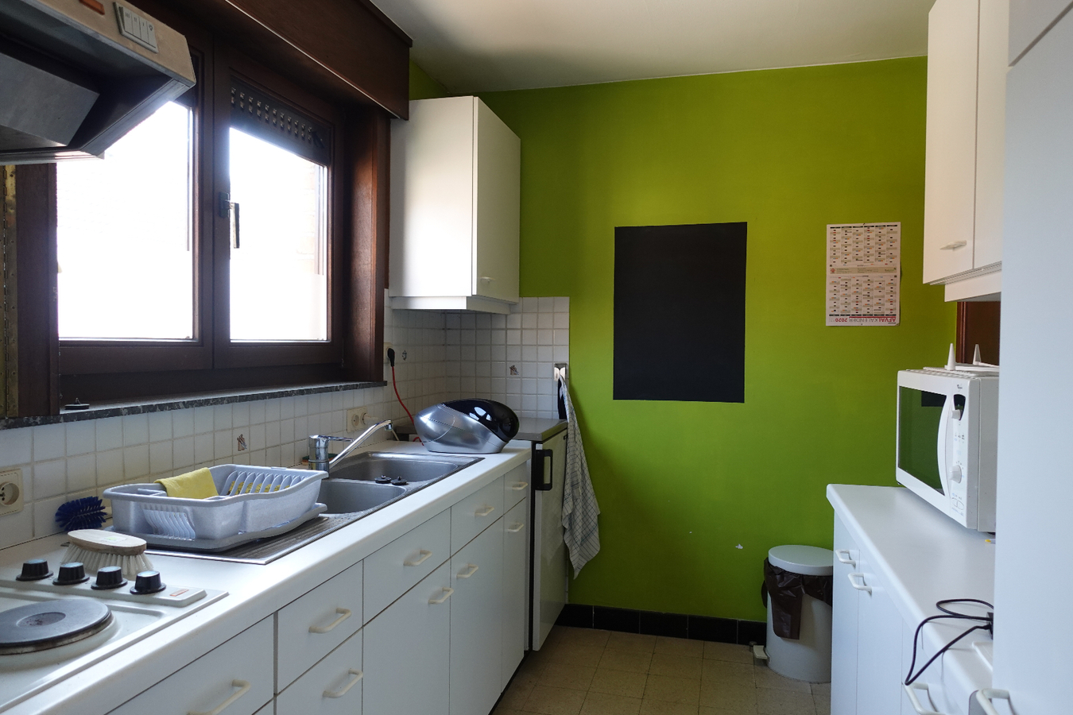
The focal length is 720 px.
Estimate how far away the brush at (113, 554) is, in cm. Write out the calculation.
Opposite edges: (62, 557), (153, 568)
True size parallel to the image plane: about 15.1 cm
Size in the image = sqrt((153 - 62)^2 + (568 - 557)^2) = 92 px
Depth = focal length * true size / size in the image = 720 * 15.1 / 92 = 118.2 cm
